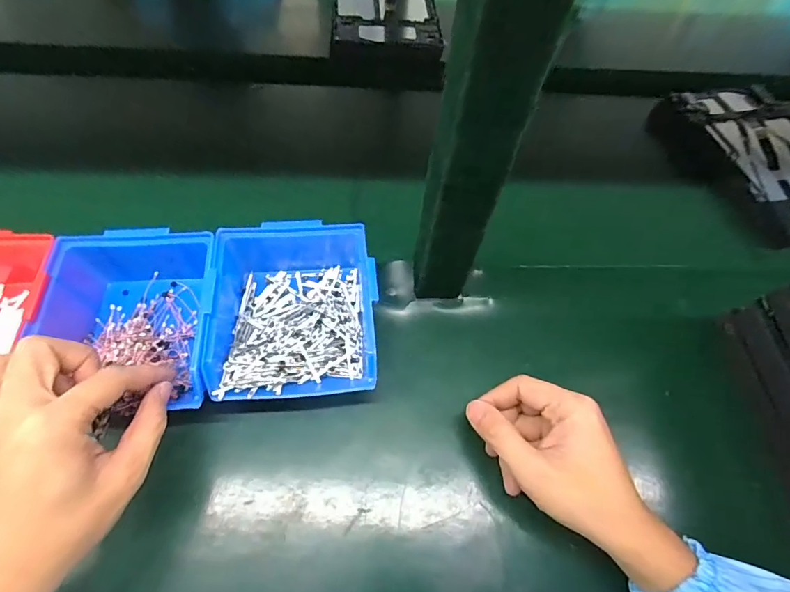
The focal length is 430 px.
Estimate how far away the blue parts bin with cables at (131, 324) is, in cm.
34.1
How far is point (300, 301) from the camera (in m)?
0.321
